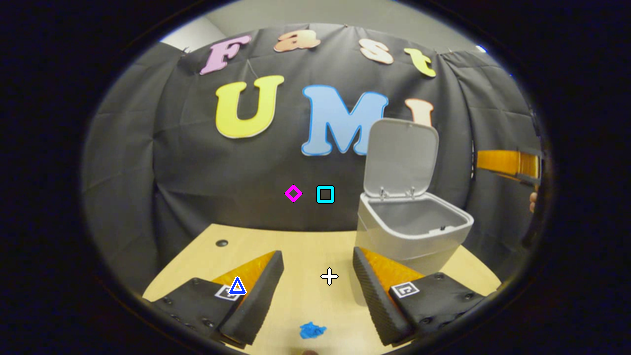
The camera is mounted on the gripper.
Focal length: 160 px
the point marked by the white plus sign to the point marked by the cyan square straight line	0.343 m
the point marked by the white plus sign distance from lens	0.386 m
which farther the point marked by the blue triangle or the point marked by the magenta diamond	the point marked by the magenta diamond
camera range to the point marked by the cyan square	0.607 m
